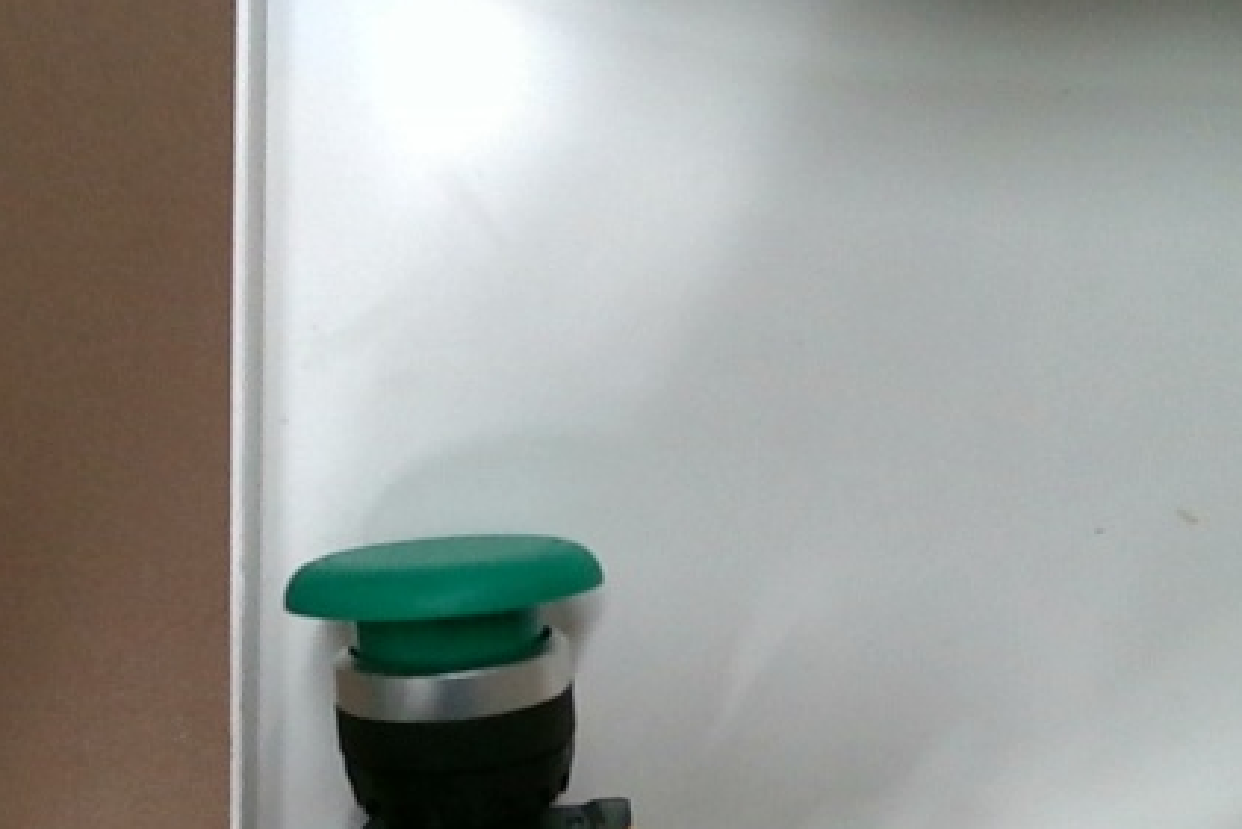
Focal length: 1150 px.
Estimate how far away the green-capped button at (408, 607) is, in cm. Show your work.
True size ≈ 3.1 cm
Edge pixels: (306, 616), (573, 593)
Size in the image = √((573 - 306)² + (616 - 593)²) = 268 px
Distance = focal length · true size / size in the image = 1150 · 3.1 / 268 = 13.3 cm
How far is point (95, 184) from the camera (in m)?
0.235
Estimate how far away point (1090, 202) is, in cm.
15.8
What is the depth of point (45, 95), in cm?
23.2
